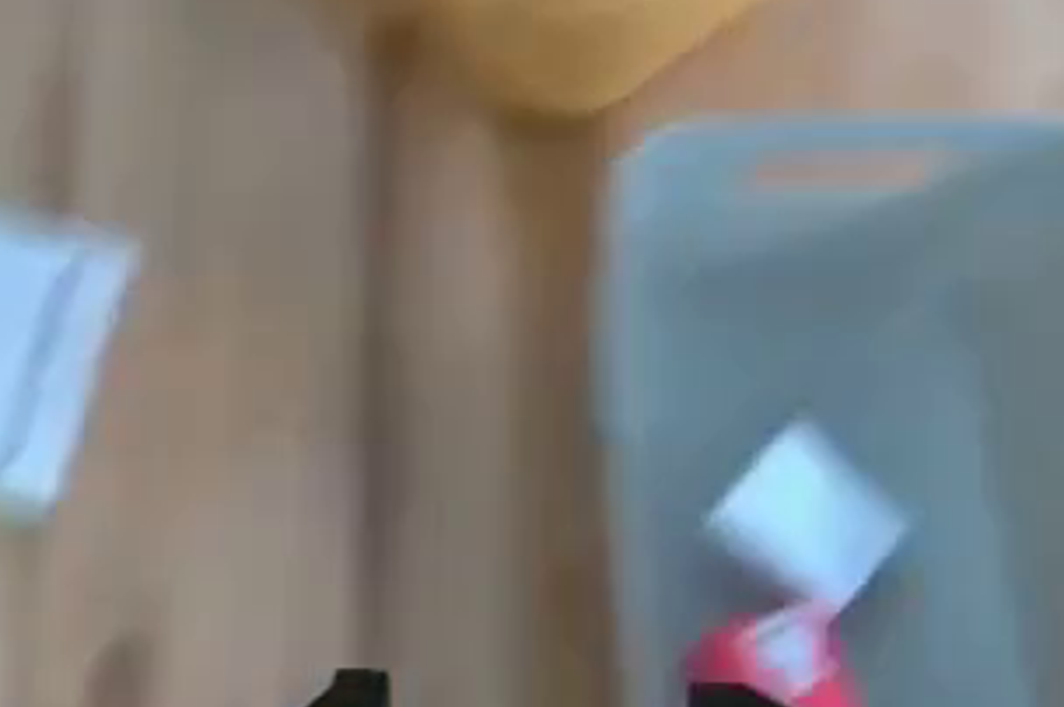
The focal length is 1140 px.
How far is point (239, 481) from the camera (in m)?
0.335
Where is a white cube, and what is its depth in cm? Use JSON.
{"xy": [806, 519], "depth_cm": 31.8}
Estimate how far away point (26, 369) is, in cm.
32.2
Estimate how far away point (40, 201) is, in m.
0.352
